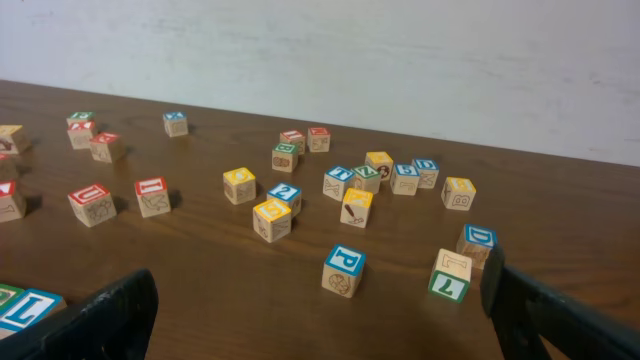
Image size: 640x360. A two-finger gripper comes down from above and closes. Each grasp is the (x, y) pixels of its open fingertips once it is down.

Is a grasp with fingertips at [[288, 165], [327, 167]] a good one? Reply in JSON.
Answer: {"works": false, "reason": "finger_hits_object"}

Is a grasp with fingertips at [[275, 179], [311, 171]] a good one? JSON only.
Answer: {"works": false, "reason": "misses"}

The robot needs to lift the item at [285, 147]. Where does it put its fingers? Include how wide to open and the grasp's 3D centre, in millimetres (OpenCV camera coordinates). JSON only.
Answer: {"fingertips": [[265, 161], [304, 162]], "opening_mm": 55, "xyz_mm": [-45, -24, 465]}

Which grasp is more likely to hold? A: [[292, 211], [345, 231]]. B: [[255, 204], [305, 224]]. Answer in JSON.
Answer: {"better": "B", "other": "finger_hits_object"}

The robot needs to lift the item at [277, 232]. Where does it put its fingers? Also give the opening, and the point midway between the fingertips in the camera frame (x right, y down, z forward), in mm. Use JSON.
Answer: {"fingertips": [[251, 211], [296, 243]], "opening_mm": 70, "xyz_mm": [-47, 51, 348]}

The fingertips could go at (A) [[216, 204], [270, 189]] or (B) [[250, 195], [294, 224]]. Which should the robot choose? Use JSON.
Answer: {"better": "A", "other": "finger_hits_object"}

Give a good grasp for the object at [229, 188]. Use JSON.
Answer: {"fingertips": [[220, 199], [258, 185]]}

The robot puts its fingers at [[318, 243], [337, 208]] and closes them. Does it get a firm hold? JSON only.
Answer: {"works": false, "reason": "finger_hits_object"}

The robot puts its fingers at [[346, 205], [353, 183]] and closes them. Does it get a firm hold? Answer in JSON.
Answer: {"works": false, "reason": "finger_hits_object"}

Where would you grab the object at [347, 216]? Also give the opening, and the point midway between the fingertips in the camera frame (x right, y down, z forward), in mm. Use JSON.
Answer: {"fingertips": [[334, 207], [377, 218]], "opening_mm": 52, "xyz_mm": [45, 40, 378]}

